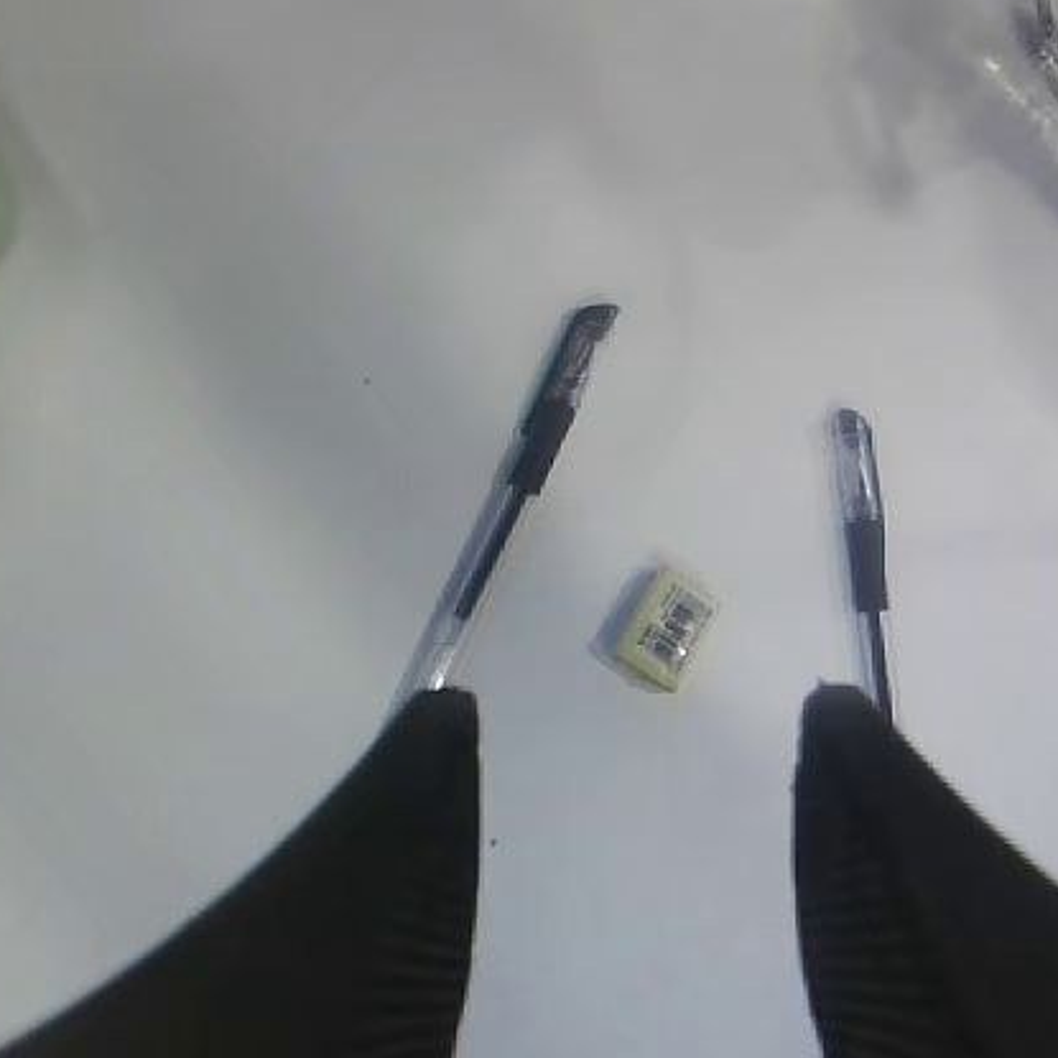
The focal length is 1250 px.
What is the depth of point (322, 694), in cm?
34.2
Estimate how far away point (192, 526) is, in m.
0.339
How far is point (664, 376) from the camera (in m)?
0.403
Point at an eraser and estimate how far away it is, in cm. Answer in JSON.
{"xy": [669, 628], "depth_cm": 37.1}
